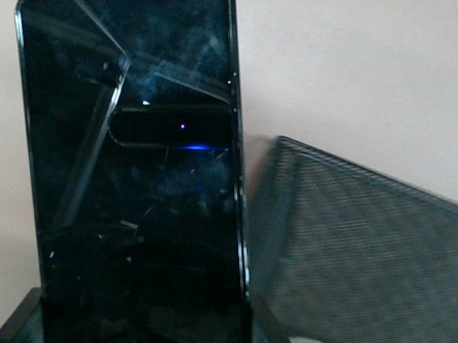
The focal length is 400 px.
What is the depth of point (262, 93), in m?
0.314
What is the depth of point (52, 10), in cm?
12.1
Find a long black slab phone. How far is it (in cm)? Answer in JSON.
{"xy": [133, 210], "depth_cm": 12.5}
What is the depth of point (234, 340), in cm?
12.9
